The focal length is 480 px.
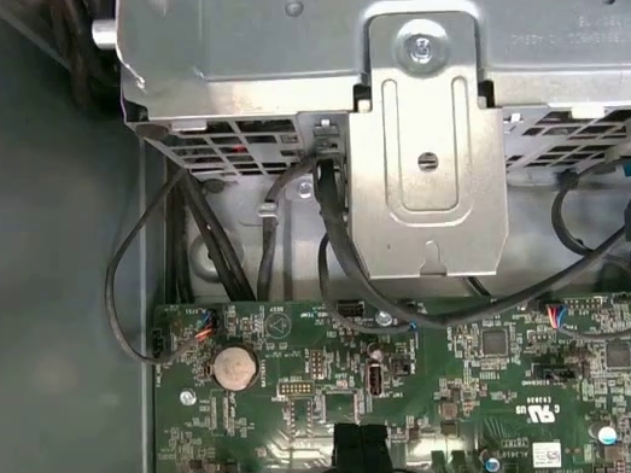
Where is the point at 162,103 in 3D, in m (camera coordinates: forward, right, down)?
(0.157, -0.049, -0.043)

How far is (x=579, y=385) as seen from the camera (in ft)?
0.715

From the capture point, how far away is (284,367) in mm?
225

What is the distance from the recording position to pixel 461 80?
5.94 inches

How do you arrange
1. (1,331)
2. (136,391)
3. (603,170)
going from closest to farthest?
1. (1,331)
2. (136,391)
3. (603,170)

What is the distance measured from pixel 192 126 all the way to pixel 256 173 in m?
0.076

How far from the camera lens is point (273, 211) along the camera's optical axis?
24.3 centimetres

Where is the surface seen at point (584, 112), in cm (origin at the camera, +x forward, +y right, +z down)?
(15.4, 8.8, -4.0)

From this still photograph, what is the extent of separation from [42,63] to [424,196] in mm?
127

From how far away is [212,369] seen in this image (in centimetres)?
22.1

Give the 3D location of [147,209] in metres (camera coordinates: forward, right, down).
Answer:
(0.210, -0.073, -0.012)

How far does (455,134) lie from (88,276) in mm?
138

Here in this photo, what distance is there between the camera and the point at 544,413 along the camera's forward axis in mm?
217

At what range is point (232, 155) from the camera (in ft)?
0.662

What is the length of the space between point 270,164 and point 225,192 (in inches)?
1.73

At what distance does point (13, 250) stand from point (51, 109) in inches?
1.99

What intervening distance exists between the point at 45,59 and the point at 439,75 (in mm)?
125

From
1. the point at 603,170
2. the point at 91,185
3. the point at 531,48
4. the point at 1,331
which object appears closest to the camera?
the point at 1,331

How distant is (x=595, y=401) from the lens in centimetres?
21.7

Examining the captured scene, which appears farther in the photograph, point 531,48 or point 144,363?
point 144,363

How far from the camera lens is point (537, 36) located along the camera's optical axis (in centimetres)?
15.1

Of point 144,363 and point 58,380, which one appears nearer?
point 58,380

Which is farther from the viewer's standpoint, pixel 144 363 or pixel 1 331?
pixel 144 363
